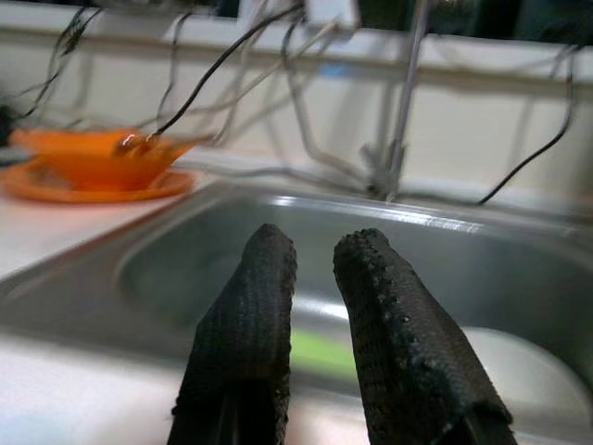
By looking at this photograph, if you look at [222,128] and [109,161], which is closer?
[109,161]

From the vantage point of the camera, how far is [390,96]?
57.5 cm

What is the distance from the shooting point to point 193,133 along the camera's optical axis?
64.7 cm

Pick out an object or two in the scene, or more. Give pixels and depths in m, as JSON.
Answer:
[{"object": "pale dish", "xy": [514, 372], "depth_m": 0.426}]

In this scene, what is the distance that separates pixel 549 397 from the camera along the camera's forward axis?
0.39m

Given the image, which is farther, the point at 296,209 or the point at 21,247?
the point at 296,209

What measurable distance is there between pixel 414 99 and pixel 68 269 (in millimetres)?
507

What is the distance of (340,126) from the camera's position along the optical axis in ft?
1.97

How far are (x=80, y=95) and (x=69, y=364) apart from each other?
2.071ft

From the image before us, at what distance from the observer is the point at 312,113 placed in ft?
1.98

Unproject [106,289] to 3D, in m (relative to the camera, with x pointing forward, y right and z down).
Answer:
(0.246, -0.127, 0.048)

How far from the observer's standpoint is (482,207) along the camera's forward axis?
57.6 centimetres

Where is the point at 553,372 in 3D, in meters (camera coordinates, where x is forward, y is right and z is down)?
(0.405, 0.280, 0.170)

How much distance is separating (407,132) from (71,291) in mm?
504

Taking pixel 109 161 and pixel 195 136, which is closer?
pixel 109 161

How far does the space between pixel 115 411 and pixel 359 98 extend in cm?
53.4

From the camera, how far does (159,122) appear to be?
2.097 ft

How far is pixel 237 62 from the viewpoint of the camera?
1.947 ft
